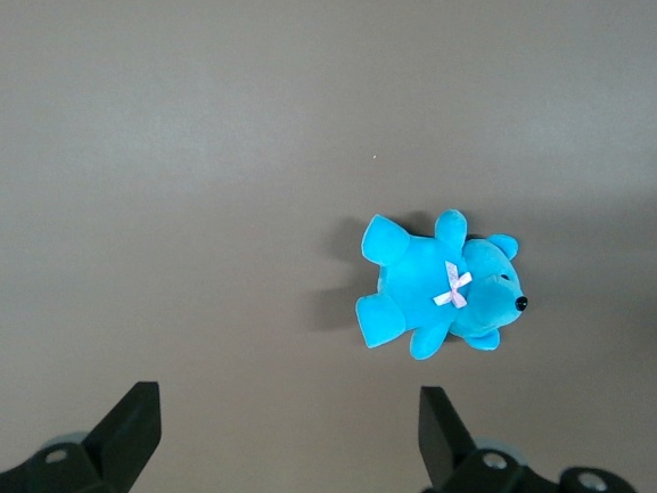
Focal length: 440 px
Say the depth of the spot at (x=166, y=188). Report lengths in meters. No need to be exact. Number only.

0.54

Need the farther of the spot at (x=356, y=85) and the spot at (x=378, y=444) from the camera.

spot at (x=378, y=444)

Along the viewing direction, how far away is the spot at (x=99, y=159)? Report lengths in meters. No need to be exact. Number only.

0.53

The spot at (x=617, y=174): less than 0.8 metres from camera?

yep

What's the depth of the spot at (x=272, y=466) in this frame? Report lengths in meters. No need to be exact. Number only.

0.60

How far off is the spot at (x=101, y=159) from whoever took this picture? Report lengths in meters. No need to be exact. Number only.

0.53

